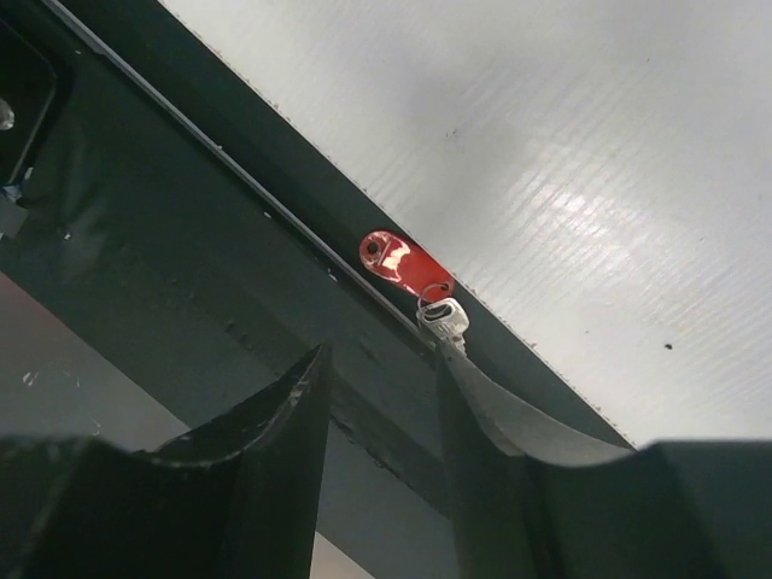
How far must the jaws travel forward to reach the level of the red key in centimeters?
6 cm
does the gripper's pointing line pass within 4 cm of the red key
Yes
